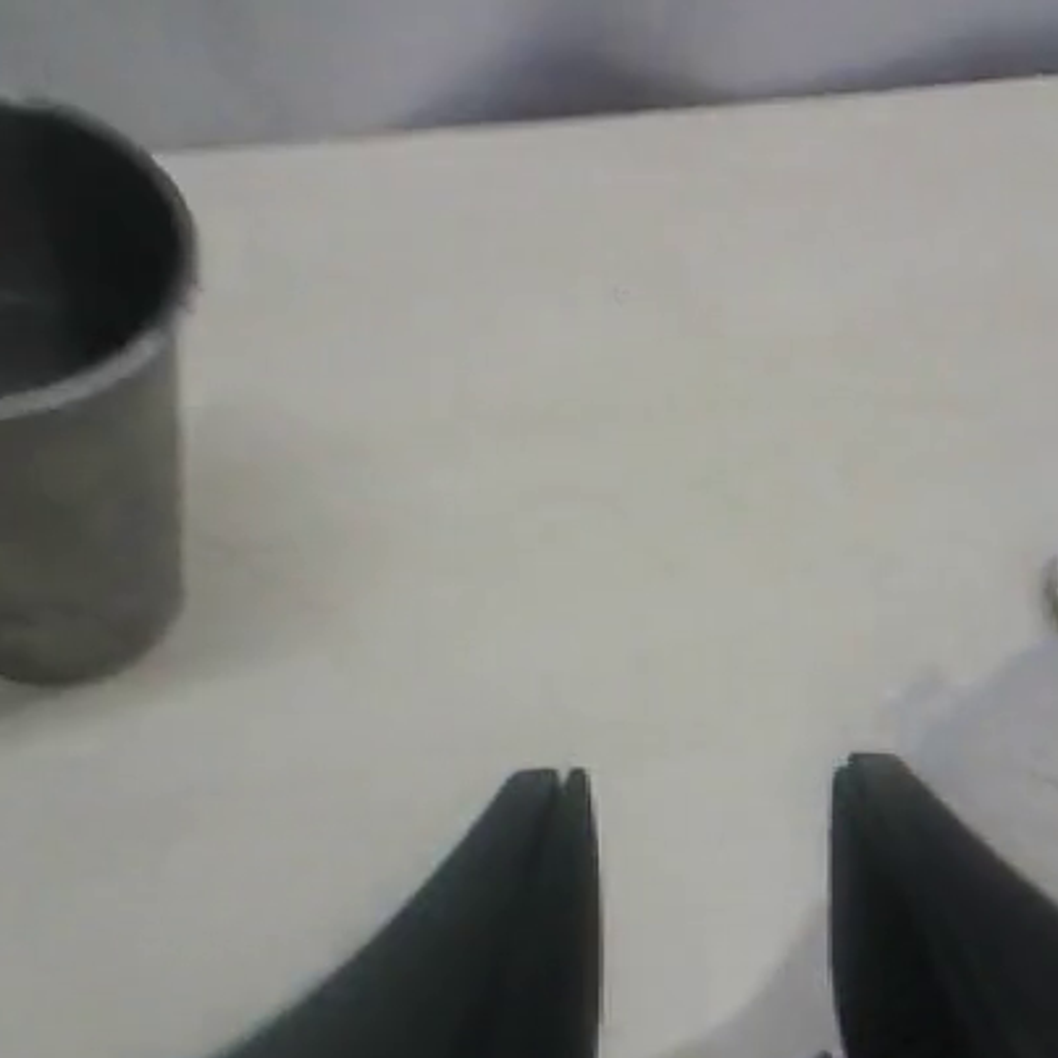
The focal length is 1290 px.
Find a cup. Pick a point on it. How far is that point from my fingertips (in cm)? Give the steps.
Where the fingertips would meet: at (719, 914), depth: about 12.0 cm
Cup: at (27, 234), depth: about 30.7 cm
Ahead = object depth - fingertip depth = 30.7 - 12.0 = 18.7 cm
Right of the fingertips: about -16.0 cm
Down from the fingertips: about -11.1 cm
Straight-line distance = sqrt(ahead^2 + right^2 + down^2) = sqrt(18.7^2 + (-16.0)^2 + (-11.1)^2) = 27.0 cm
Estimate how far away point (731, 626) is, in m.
0.41
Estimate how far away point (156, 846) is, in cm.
33.1
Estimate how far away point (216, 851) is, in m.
0.33
